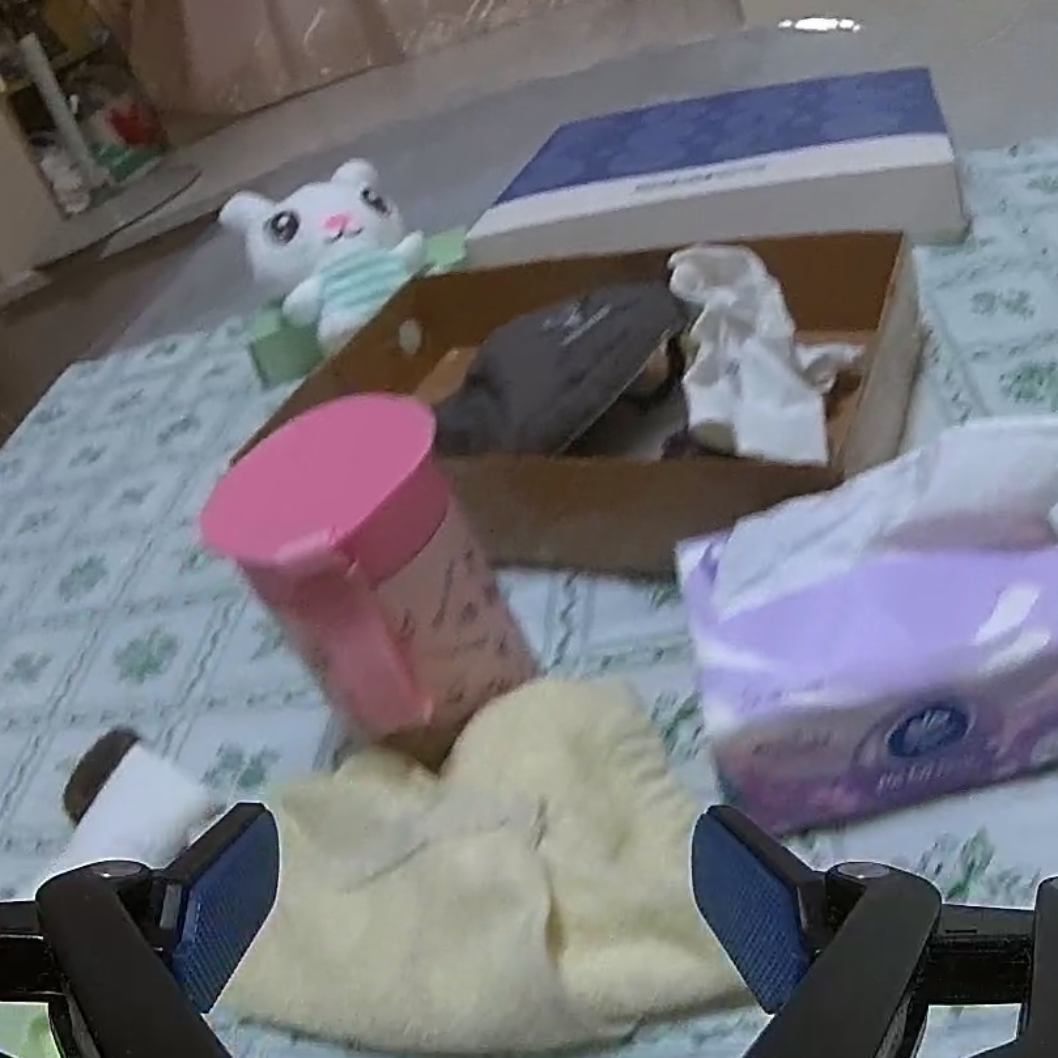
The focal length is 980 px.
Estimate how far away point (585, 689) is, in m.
0.369
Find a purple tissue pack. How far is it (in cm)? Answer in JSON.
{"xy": [897, 679], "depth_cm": 27.3}
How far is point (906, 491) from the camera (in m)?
0.296
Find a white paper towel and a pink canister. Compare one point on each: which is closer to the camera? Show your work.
White paper towel: at (985, 484), depth ≈ 27.8 cm
Pink canister: at (339, 519), depth ≈ 31.8 cm
Depths: 27.8 < 31.8
Closer: white paper towel
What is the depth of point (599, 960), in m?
0.277
